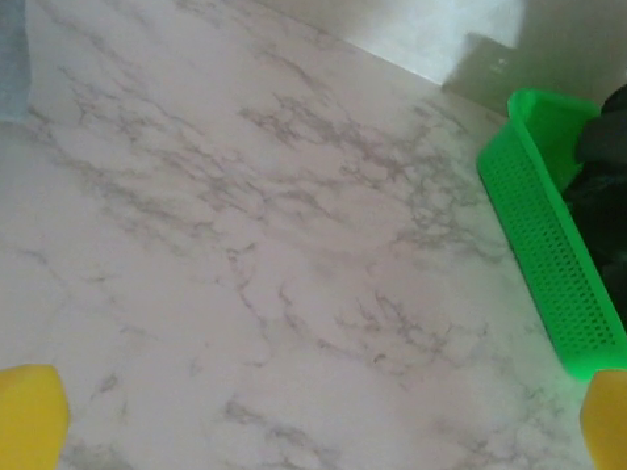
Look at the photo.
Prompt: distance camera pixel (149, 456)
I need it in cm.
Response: Roughly 32.2 cm.

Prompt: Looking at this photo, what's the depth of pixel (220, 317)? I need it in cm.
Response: Close to 38.9 cm.

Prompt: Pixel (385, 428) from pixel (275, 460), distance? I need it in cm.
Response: Close to 10.5 cm.

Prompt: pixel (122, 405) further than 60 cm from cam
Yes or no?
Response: no

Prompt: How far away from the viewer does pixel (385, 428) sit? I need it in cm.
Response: Pixel (385, 428) sits about 42.3 cm away.

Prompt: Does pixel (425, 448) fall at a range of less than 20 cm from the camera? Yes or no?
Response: no

